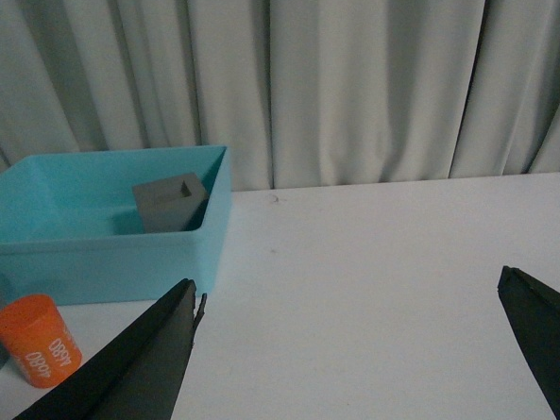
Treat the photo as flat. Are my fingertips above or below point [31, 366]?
Above.

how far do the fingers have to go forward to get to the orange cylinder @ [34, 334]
0.147 m.

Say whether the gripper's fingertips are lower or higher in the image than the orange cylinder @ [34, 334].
Higher.

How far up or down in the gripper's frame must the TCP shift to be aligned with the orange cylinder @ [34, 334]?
Down: 0.199 m.

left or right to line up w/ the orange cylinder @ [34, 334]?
Left.

